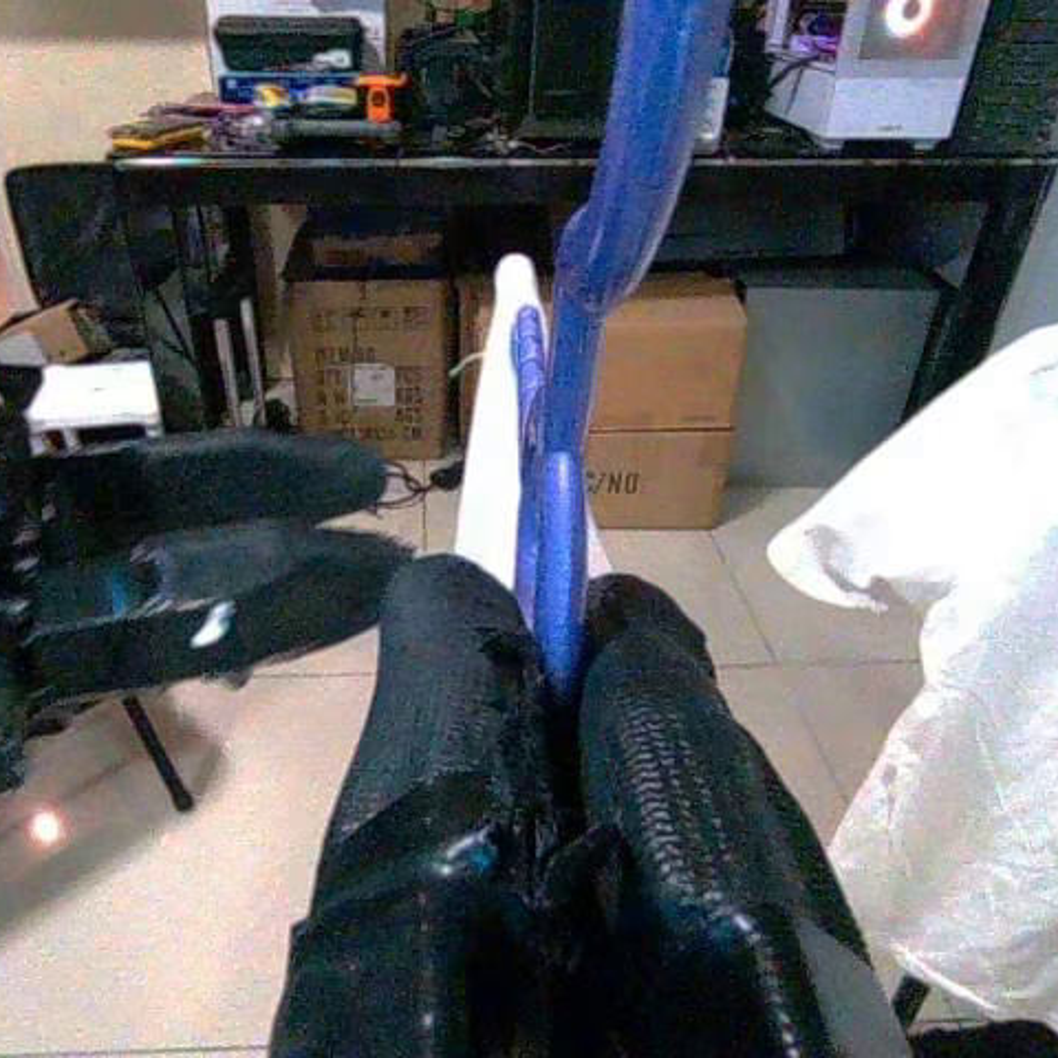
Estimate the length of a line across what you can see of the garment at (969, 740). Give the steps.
Real size ≈ 42.5 cm
Endpoints: (969, 378), (969, 999)
Size in the image = 999 - 378 = 621 px
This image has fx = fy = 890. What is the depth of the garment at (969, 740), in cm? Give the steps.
Depth = focal length · real size / size in the image = 890 · 42.5 / 621 = 60.9 cm
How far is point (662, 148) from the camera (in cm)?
6.4
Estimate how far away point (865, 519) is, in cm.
64.1
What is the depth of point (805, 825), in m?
0.066
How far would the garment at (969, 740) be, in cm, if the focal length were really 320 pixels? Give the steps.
Depth = focal length · real size / size in the image = 320 · 42.5 / 621 = 21.9 cm
